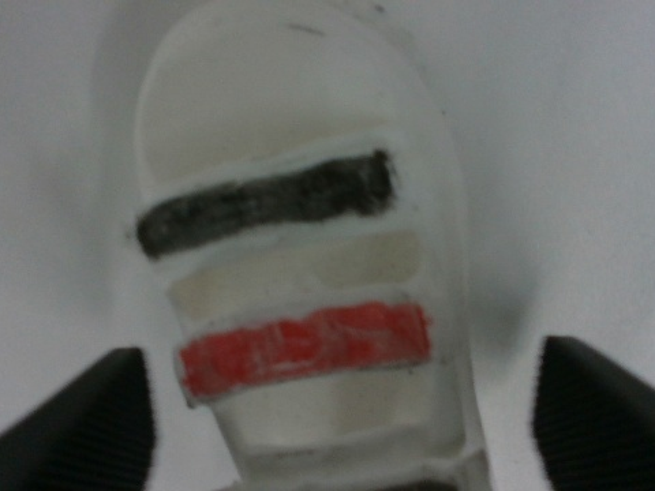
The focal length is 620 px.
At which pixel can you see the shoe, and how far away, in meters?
(294, 259), 0.089 meters

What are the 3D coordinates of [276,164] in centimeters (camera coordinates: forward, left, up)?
(8.8, 0.7, 1.2)

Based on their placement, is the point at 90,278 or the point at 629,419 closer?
the point at 629,419

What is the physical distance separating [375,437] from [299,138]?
4.5 cm

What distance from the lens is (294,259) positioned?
0.291ft

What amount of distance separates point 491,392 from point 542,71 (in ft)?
0.220

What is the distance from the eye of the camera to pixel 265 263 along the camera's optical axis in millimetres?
89

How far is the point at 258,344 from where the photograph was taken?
8.7cm

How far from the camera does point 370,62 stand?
96 mm

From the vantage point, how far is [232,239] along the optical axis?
0.293 ft

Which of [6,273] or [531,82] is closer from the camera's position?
[531,82]

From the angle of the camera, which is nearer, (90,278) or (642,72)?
(642,72)

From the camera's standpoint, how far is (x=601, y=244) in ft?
0.388

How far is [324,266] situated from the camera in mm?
88

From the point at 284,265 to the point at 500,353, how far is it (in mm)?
62

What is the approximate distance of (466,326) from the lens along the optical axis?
0.127 meters

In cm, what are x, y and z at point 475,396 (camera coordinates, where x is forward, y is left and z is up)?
(13.4, -3.2, -3.3)
